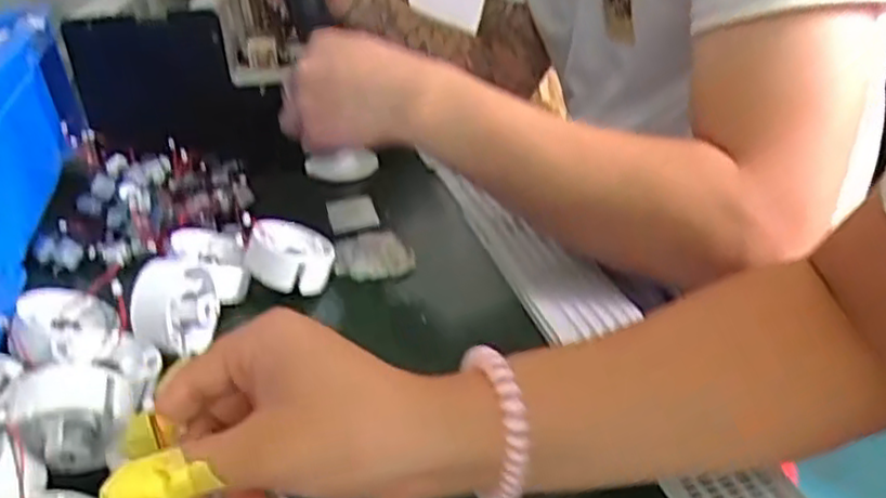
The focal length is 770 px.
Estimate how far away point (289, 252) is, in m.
0.48
